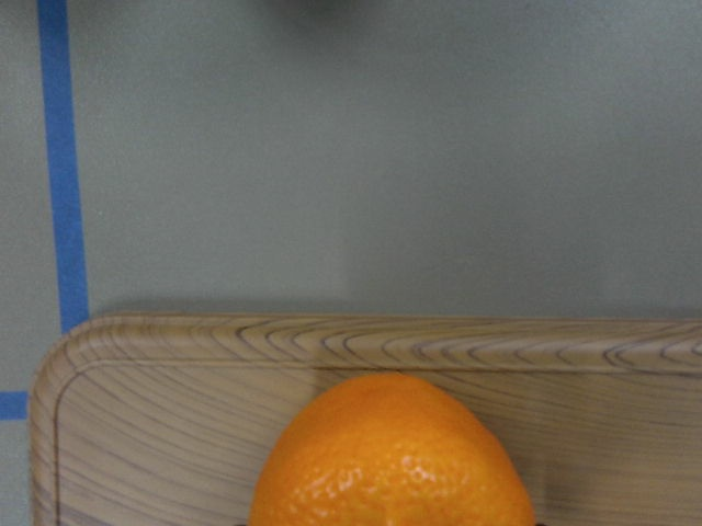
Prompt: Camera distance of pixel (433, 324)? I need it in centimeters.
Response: About 16 centimeters from the camera.

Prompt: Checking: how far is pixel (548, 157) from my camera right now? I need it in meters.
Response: The depth is 0.17 meters.

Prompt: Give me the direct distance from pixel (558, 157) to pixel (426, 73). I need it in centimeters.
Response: roughly 5 centimeters

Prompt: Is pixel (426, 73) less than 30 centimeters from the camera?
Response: yes

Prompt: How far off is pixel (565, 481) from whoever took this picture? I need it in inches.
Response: Somewhere near 6 inches.

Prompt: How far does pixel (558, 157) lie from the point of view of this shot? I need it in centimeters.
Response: Estimated at 17 centimeters.

